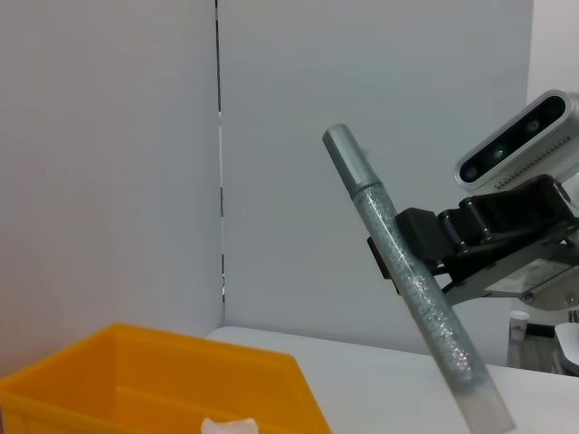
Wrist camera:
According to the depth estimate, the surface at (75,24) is 518 millimeters from the camera.
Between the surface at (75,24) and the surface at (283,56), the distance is 302 millimeters.
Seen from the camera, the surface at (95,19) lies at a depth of 543 millimeters.
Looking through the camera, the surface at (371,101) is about 719 millimeters away.
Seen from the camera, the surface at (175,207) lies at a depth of 700 millimeters.
